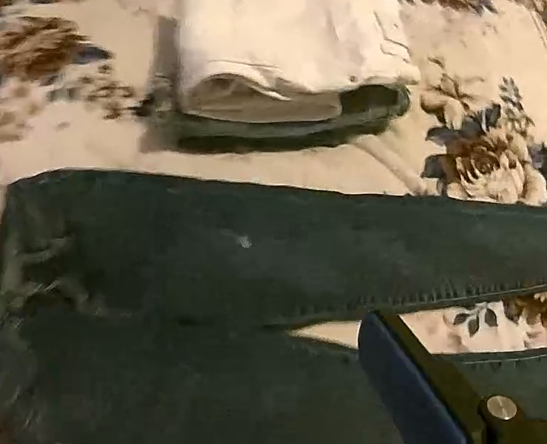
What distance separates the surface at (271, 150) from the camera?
22.7 inches.
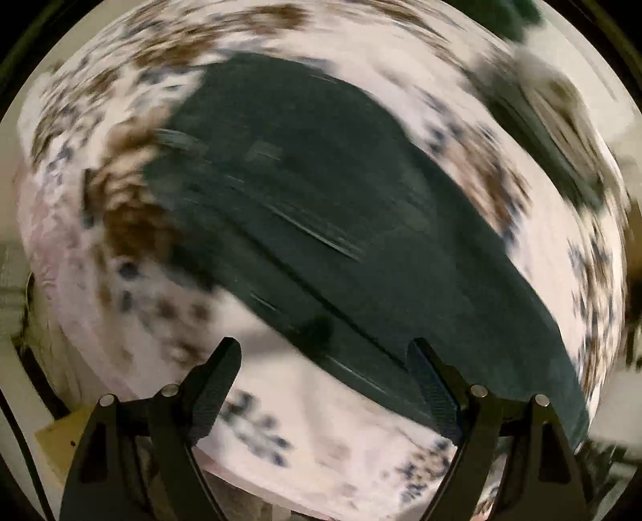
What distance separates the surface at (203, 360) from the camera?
6.8 inches.
